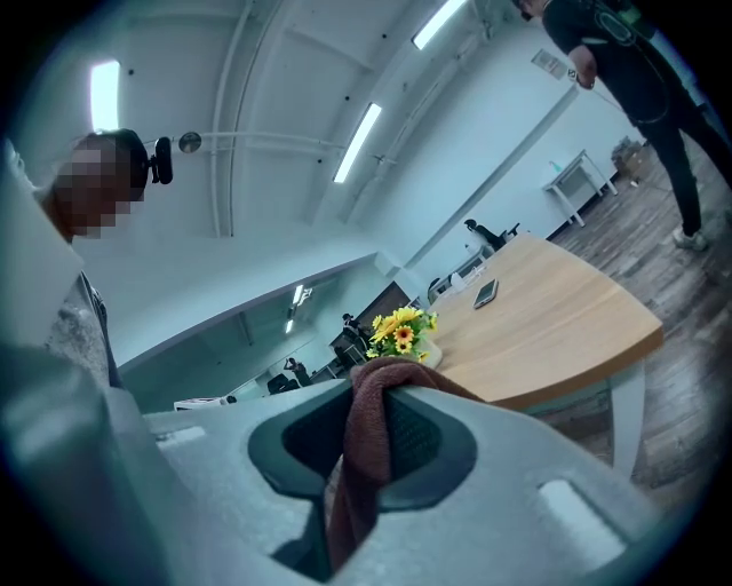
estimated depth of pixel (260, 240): 8 feet
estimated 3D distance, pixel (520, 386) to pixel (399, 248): 13 feet
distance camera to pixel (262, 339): 18 feet
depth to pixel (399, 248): 13 feet
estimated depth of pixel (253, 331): 18 feet
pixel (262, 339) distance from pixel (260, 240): 14 feet
